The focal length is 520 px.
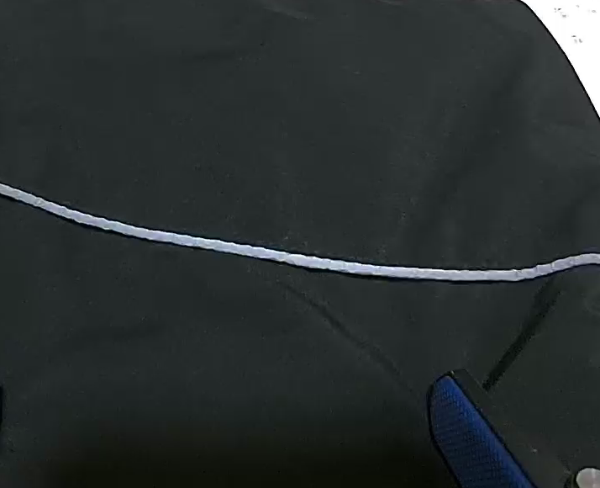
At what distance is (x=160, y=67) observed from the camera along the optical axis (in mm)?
161

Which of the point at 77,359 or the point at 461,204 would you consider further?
the point at 461,204

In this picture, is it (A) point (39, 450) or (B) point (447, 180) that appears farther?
(B) point (447, 180)

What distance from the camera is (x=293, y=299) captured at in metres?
0.130

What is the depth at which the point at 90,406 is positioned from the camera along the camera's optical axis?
4.11 inches

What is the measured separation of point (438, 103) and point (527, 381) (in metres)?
0.097

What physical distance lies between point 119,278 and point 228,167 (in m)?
0.045

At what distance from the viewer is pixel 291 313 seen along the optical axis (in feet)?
0.417

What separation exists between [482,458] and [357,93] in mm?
122

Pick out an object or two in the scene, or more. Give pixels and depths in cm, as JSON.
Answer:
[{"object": "black jacket", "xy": [135, 136], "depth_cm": 14.7}]

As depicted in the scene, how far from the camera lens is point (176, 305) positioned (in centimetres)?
12.3

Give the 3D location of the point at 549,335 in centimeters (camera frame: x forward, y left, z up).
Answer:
(13.6, -7.2, -2.5)

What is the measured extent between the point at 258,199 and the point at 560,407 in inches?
3.98

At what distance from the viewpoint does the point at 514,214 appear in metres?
0.155

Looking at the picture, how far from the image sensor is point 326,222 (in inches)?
5.67

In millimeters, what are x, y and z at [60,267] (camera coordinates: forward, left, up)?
(121, 60, -6)

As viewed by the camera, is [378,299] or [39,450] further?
[378,299]

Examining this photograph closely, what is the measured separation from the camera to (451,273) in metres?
0.142
